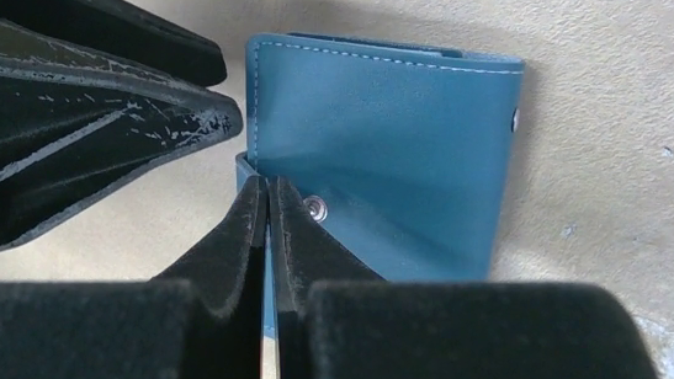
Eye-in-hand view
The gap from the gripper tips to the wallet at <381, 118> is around 3.6 cm.
